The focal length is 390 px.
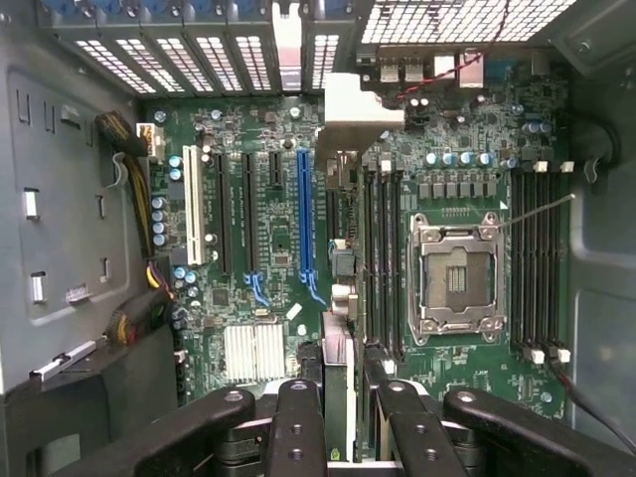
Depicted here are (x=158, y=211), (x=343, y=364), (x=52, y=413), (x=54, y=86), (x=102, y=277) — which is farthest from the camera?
(x=158, y=211)

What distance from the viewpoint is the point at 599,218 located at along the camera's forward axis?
27.9 centimetres

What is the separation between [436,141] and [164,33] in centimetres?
19.9

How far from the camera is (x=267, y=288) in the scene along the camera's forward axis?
0.981 feet

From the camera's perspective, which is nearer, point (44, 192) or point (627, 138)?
point (44, 192)

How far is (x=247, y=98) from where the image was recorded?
0.954 ft

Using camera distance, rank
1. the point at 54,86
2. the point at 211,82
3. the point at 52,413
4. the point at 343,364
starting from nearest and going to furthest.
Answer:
1. the point at 343,364
2. the point at 52,413
3. the point at 54,86
4. the point at 211,82

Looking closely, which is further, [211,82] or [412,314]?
[412,314]

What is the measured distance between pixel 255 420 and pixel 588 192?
0.301 m

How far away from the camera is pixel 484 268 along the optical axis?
0.301 metres

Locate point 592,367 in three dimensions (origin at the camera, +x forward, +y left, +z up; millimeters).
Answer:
(286, -204, -91)

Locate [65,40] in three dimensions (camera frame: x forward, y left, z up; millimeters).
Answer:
(191, 124, 100)

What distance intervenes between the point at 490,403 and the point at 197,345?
247 millimetres

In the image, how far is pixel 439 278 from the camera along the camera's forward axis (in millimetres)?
301

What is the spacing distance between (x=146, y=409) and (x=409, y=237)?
0.211 m

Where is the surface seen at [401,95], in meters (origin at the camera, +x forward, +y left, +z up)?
(0.267, -0.058, 0.101)

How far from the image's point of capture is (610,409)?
0.269m

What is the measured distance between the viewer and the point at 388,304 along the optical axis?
0.988 feet

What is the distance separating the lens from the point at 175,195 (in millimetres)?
288

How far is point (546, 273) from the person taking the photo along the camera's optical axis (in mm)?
305

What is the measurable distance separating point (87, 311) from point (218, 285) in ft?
0.316

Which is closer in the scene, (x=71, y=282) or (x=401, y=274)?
(x=71, y=282)

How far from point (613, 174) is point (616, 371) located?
0.441 ft
